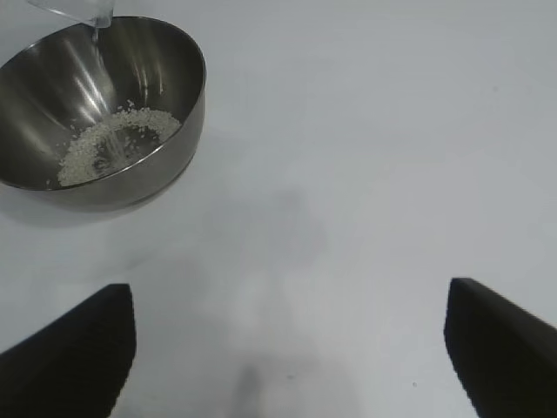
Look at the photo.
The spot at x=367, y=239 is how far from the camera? around 0.386 metres
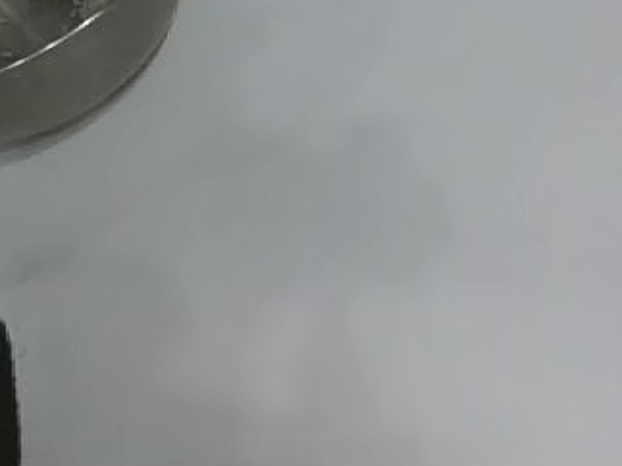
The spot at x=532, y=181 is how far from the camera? around 0.395 metres
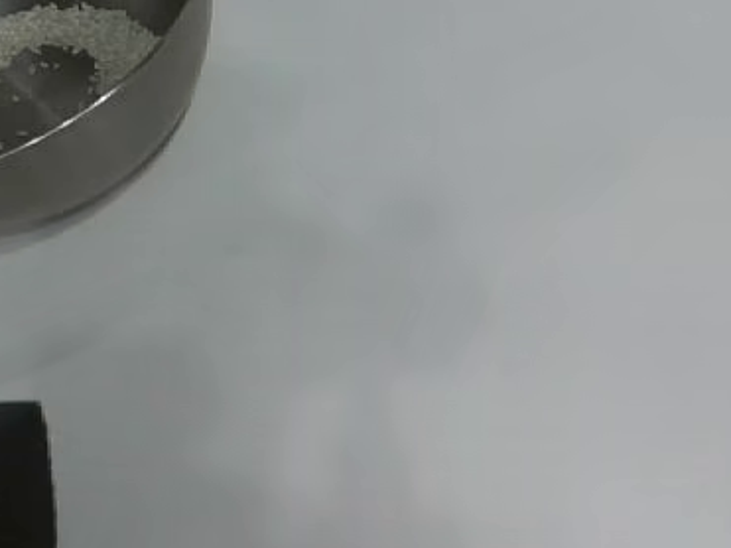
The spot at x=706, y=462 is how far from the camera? around 0.348 metres
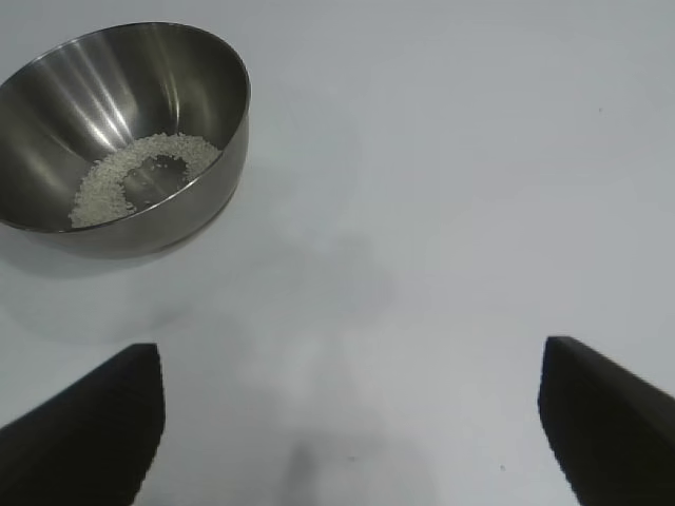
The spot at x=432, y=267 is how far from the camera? around 0.399 metres
